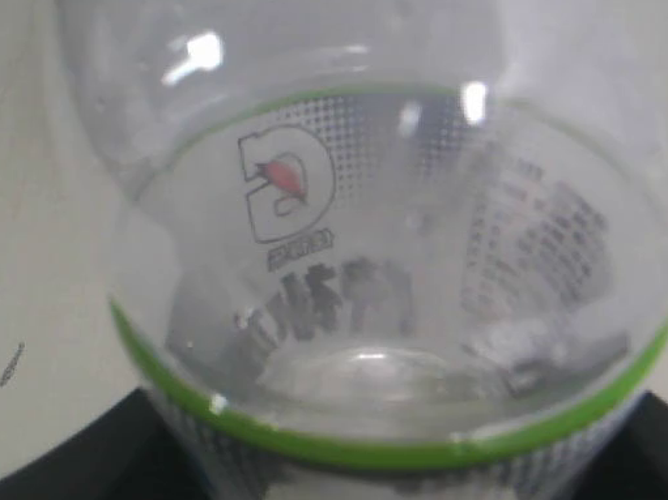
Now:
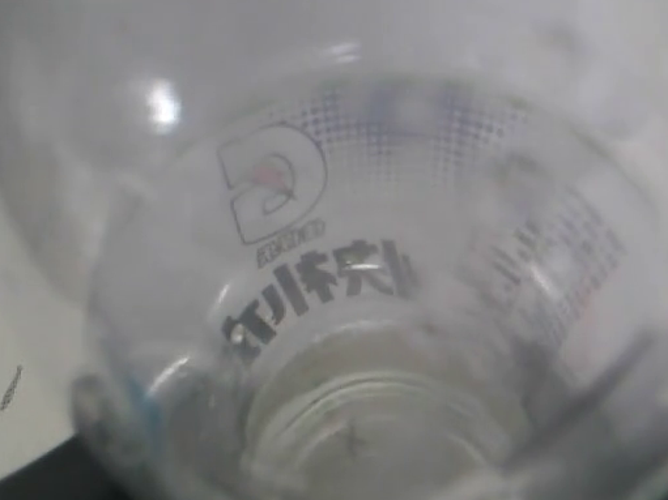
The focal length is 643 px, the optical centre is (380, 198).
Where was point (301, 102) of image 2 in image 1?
[318, 103]
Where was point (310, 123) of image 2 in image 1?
[322, 129]
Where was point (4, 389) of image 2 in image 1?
[2, 364]
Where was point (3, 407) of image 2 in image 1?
[3, 384]
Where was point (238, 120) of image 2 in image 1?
[255, 116]
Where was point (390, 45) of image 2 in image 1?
[409, 54]
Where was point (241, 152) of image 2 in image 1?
[255, 147]
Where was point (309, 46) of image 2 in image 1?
[329, 48]
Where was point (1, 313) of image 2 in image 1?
[5, 288]
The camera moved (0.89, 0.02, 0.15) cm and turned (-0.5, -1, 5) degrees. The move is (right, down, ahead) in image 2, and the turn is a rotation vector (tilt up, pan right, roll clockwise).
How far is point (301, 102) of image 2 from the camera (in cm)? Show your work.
In image 1: (318, 103)
Lens distortion: small
With the camera's turn undone = (318, 103) rotated by (0.5, 1, -5) degrees = (321, 103)
Parallax in x = 321 - 301 = 20 px
Pixels from centre = 321 - 380 = -59 px
Depth = (focal length * move right - pixels from centre * move ahead) / parallax = (643 * 0.89 - (-59) * 0.15) / 20 = (572.27 - (-8.85)) / 20 = 581.12 / 20 = 29.1 cm
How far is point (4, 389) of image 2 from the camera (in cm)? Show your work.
In image 1: (2, 364)
Lens distortion: small
With the camera's turn undone = (2, 364) rotated by (0.5, 1, -5) degrees = (33, 388)
Parallax in x = 33 - 4 = 29 px
Pixels from centre = 33 - 380 = -347 px
Depth = (focal length * move right - pixels from centre * move ahead) / parallax = (643 * 0.89 - (-347) * 0.15) / 29 = (572.27 - (-52.05)) / 29 = 624.32 / 29 = 21.5 cm
